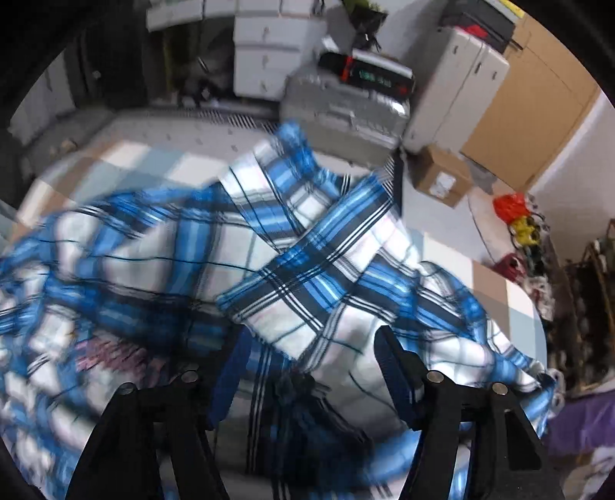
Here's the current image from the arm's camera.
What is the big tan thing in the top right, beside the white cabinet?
A large cardboard box or panel
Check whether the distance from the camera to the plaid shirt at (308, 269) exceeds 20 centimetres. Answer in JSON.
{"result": false}
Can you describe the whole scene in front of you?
A rumpled blue, white and black plaid garment is spread over a surface with a checked cover, with your two dark gripper fingers reaching over it. Behind it is a cluttered room with white drawers, a silver case and cardboard boxes. Colourful odds and ends lie on the right.
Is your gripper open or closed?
It's open.
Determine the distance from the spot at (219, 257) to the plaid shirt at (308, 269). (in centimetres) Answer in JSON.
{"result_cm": 5.6}
